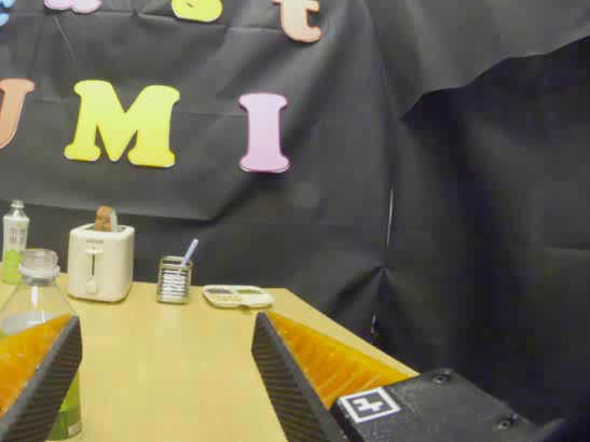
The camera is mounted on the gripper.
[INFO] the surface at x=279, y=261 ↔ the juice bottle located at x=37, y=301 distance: 0.892 meters
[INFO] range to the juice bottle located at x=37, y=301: 0.186 meters
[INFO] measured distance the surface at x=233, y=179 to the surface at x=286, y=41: 0.593 meters
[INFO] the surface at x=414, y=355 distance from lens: 0.924 meters
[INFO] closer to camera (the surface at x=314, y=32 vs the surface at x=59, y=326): the surface at x=59, y=326
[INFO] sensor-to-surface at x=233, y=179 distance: 1.013 meters
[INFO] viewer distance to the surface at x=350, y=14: 1.105 meters
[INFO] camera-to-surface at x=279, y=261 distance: 1.066 meters
